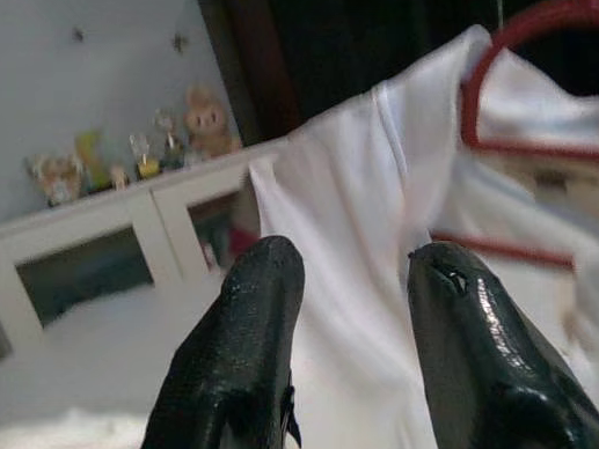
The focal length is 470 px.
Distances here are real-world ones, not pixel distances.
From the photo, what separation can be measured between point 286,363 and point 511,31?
224mm

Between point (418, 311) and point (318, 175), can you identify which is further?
point (318, 175)

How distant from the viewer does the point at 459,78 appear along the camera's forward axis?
23.8 cm

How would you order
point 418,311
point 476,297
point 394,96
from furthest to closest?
point 394,96, point 418,311, point 476,297

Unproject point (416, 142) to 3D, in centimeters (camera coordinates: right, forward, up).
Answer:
(6.2, 24.8, 4.3)

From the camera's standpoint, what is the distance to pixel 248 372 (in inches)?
2.41

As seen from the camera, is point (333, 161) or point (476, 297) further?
point (333, 161)

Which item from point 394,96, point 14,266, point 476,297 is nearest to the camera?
point 476,297

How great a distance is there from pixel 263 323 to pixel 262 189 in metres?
0.225

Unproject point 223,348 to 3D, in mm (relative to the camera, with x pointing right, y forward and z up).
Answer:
(-10, 64, -17)

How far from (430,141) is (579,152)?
7.1cm

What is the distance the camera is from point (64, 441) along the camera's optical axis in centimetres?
33.8

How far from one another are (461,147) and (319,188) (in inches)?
3.23

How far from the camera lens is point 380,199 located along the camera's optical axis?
0.845 ft

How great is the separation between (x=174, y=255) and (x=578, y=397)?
3.670ft

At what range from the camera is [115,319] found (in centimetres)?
75.5

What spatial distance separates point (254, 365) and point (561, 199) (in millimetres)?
229

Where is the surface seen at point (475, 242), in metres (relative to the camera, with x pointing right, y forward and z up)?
(0.097, 0.255, -0.010)

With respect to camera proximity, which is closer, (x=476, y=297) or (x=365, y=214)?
(x=476, y=297)

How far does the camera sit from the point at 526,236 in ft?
0.800

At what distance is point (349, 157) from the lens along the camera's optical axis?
26.0 centimetres

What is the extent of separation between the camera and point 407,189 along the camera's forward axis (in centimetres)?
25.3

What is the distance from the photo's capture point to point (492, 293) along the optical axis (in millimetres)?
71
